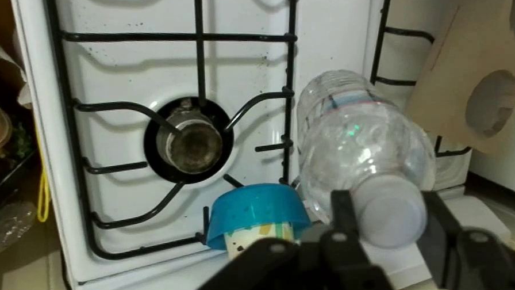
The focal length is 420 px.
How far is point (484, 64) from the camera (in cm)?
45.3
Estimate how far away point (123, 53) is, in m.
0.40
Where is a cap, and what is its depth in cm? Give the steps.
Position in the image: (390, 209)
Opposite edges: (382, 175), (399, 246)
Span in the image = √((399 - 382)² + (246 - 175)²) = 73 px
Physical span ≈ 2.6 cm
Depth = focal length · physical span / span in the image = 420 · 2.6 / 73 = 15.0 cm
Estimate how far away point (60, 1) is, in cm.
35.8
